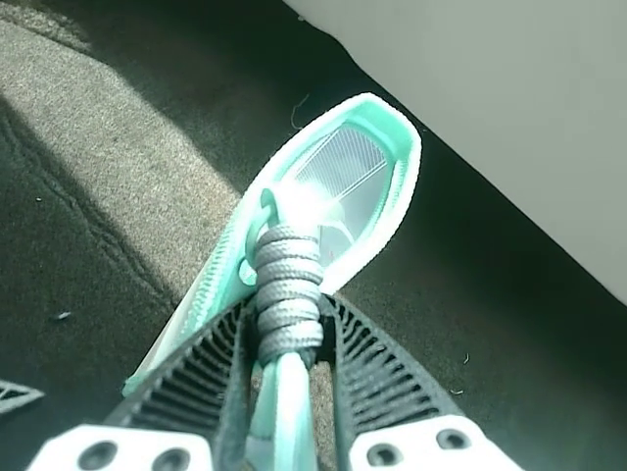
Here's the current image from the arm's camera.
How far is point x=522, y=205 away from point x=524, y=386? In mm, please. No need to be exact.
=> 151
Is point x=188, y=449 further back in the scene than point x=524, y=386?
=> no
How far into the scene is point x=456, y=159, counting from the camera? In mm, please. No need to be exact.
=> 426
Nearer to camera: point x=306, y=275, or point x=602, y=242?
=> point x=306, y=275
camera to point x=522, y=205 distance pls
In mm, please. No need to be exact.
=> 389
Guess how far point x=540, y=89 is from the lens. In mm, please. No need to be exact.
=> 310
